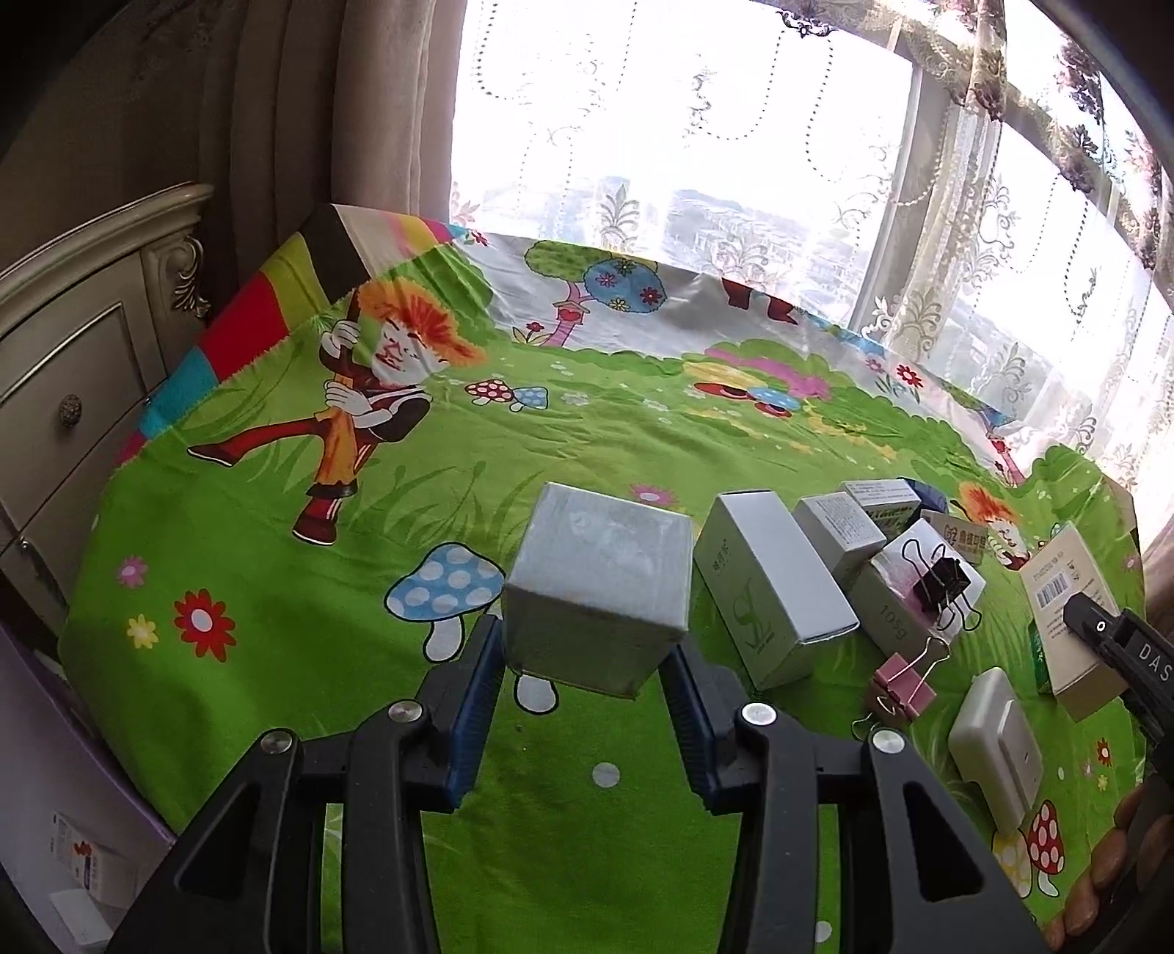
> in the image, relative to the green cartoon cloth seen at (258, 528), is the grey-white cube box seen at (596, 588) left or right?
right
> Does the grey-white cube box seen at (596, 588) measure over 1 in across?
yes
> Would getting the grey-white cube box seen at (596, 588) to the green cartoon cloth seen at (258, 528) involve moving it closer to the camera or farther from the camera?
farther
